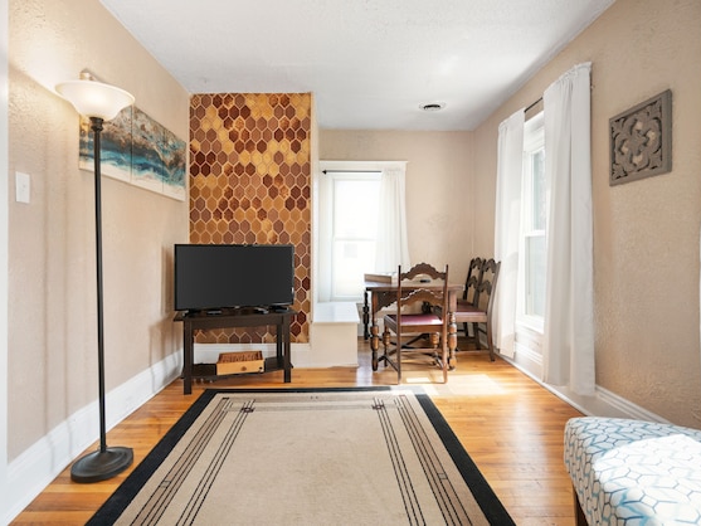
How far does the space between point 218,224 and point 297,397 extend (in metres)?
1.78

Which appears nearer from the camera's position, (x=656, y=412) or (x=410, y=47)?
(x=656, y=412)

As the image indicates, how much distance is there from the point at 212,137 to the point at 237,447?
2.78m

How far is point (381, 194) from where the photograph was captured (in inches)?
198

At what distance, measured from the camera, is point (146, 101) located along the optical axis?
2994mm

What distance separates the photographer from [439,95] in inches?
153

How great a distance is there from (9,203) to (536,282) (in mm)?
3803

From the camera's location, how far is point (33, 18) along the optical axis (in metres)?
1.87

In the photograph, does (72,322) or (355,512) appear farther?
(72,322)

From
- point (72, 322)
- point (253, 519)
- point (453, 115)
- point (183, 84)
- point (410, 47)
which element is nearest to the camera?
point (253, 519)

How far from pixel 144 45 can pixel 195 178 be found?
1.17 m

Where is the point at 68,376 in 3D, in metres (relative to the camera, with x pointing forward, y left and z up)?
(2.14, 1.48, -0.60)

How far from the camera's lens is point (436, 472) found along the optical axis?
6.52ft

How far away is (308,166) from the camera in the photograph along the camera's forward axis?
152 inches

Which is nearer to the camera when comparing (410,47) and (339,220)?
(410,47)

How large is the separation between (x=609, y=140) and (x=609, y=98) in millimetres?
258

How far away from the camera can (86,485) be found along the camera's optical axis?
1891 mm

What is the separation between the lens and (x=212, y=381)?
341 cm

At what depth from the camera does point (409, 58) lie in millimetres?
3124

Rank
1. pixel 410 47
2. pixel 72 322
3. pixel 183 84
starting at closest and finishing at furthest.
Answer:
pixel 72 322
pixel 410 47
pixel 183 84

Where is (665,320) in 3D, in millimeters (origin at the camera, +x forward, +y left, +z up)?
(2122, -1617, -294)

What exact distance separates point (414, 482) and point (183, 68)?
11.1ft

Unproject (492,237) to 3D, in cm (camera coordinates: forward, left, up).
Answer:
(448, -155, 28)
